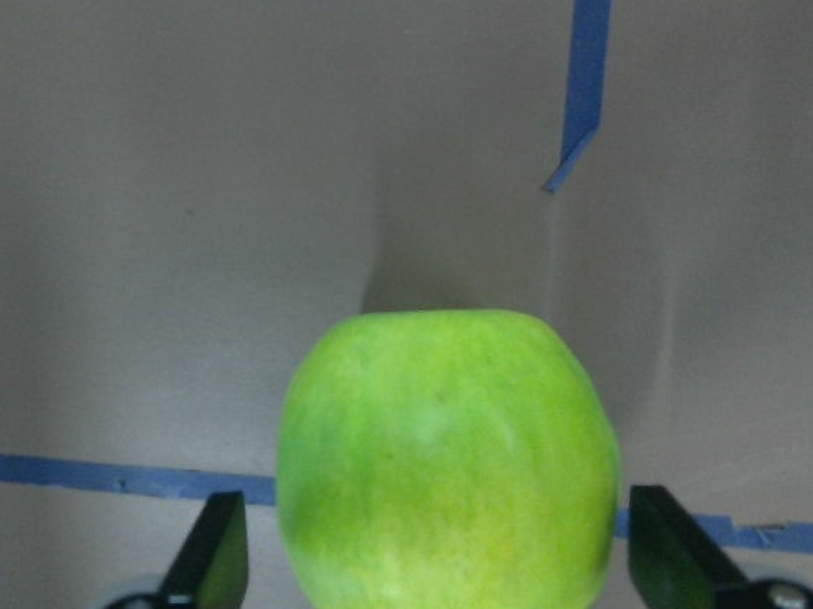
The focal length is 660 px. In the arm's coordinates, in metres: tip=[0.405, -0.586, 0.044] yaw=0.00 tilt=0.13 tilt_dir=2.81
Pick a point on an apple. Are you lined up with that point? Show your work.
Apple: at (449, 460)
Where the gripper would land: (433, 505)
Error right in the picture ≈ 0.005 m
Error up in the picture ≈ 0.019 m
Picture right, in the arm's axes = (cos(yaw), sin(yaw)) = (cos(0.00), sin(0.00)) = (1.000, 0.000)
Picture up, in the arm's axes = (-sin(yaw), cos(yaw)) = (0.000, 1.000)
Move = error right * picture right + error up * picture up = 0.005 * (1.000, 0.000) + 0.019 * (0.000, 1.000) = (0.005, 0.019) m
Target = tip + move = (0.405, -0.586) + (0.005, 0.019) = (0.410, -0.567) m
Distance to move = sqrt(0.005^2 + 0.019^2) = 0.01965 m
Lined up (within 0.02 m)? 0.01965 < 0.02, so yes
